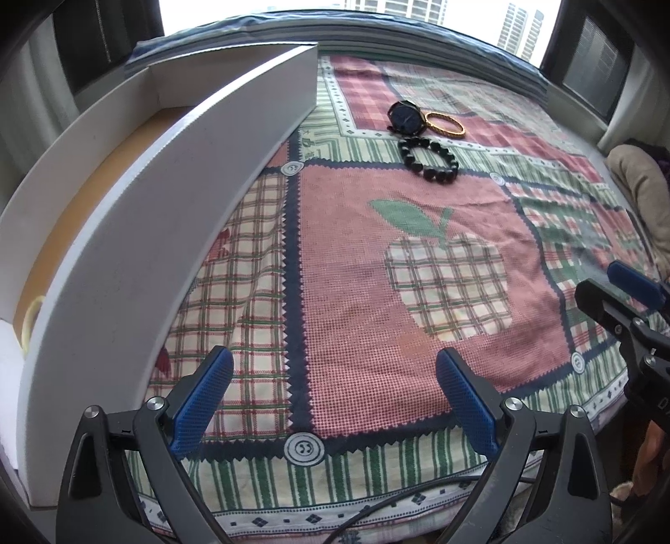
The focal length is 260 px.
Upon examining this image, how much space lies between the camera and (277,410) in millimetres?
129

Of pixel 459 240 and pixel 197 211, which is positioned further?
pixel 459 240

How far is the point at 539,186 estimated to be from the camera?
260 millimetres

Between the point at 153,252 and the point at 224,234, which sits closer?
the point at 153,252

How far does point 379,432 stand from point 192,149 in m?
0.20

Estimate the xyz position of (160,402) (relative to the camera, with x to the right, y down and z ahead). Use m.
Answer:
(-0.058, 0.042, 0.065)

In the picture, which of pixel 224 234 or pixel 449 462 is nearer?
pixel 449 462

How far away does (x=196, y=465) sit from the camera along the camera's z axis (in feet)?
0.36

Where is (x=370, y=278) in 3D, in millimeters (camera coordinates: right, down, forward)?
(27, 1, 181)

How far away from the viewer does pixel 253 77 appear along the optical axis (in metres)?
0.15

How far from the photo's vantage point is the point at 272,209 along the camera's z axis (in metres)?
0.21

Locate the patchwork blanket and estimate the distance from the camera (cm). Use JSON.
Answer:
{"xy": [377, 293], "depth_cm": 17.7}

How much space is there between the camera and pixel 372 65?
39.3 cm

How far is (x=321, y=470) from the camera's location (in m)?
0.12

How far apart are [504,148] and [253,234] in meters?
0.36

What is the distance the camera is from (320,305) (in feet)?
0.56

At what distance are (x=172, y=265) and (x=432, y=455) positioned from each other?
20.5 centimetres

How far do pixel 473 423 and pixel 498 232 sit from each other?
202mm
